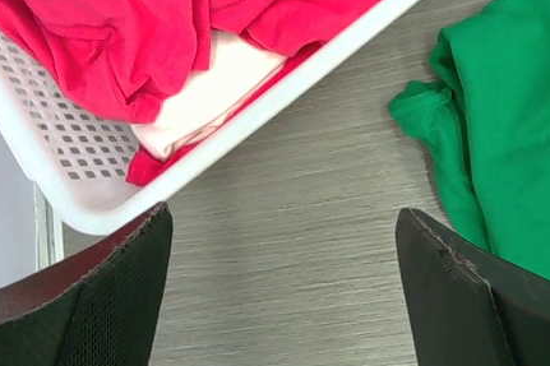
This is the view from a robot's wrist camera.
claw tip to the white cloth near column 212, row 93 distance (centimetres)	20.9
